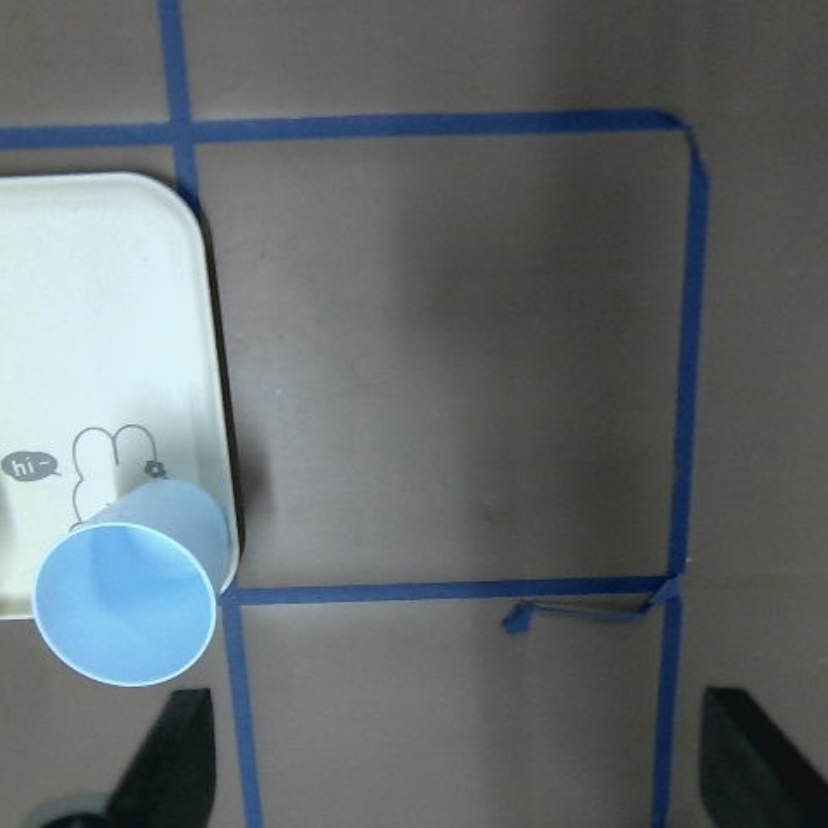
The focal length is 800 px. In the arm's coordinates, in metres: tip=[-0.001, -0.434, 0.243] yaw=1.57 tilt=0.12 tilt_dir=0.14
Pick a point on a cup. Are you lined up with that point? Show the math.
Cup: at (125, 590)
Spot straight below the gripper: (421, 419)
Error right in the picture ≈ -0.147 m
Error up in the picture ≈ -0.075 m
Picture right, in the arm's axes = (cos(yaw), sin(yaw)) = (cos(1.57), sin(1.57)) = (0.001, 1.000)
Picture up, in the arm's axes = (-sin(yaw), cos(yaw)) = (-1.000, 0.001)
Move = error right * picture right + error up * picture up = -0.147 * (0.001, 1.000) + (-0.075) * (-1.000, 0.001) = (0.075, -0.147) m
Goal = tip + move = (-0.001, -0.434) + (0.075, -0.147) = (0.074, -0.581) m
Distance to move = sqrt(0.075^2 + (-0.147)^2) = 0.165 m
Lined up (within 0.02 m)? 0.165 >= 0.02, so no
